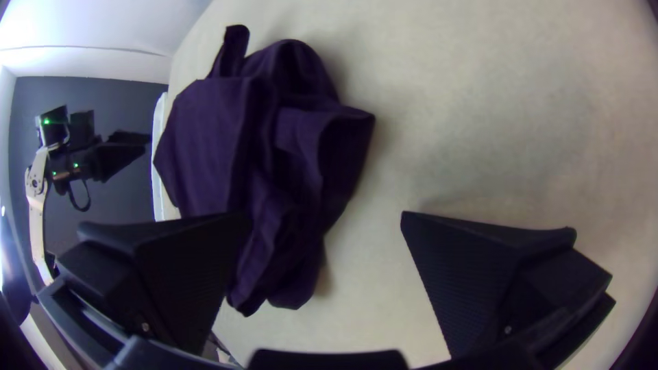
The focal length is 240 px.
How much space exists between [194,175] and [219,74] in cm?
9.4

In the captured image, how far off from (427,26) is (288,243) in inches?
6.01

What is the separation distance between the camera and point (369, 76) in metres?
0.136

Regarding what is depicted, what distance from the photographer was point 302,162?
13.4 cm

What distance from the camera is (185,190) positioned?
0.210m

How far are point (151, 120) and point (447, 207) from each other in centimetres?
176.8

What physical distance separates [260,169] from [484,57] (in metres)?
0.144

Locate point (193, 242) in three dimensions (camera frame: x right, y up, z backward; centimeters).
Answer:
(-4.2, -2.6, -6.1)

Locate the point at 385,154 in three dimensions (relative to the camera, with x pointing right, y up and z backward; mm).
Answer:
(32, 1, -131)

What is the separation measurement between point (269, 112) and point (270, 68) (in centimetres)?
2.9

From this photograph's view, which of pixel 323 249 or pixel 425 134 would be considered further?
pixel 323 249

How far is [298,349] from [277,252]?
6.06 inches

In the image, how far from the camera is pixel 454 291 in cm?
6.2

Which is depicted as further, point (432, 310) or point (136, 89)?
point (136, 89)

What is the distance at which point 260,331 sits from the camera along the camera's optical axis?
0.235 metres

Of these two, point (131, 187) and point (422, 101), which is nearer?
point (422, 101)

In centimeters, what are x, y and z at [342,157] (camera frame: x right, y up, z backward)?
(0.7, 0.0, -13.0)

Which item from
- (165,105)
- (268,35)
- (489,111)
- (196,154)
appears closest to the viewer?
(489,111)

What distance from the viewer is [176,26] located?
0.632 m

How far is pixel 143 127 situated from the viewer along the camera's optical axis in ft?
4.054

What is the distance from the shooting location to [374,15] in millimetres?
132

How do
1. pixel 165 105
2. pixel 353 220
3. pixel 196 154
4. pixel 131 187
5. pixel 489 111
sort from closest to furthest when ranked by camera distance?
1. pixel 489 111
2. pixel 353 220
3. pixel 196 154
4. pixel 165 105
5. pixel 131 187

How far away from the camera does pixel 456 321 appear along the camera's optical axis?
5.8cm
